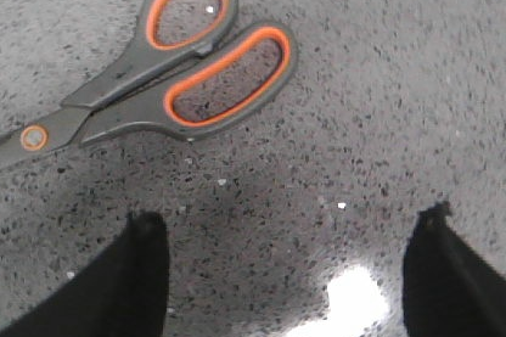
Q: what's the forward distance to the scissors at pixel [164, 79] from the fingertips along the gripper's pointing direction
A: ~165 millimeters
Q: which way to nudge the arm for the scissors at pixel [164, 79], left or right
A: Left
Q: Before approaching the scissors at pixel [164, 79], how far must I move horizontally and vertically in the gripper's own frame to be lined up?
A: Left by 57 millimeters, then down by 23 millimeters
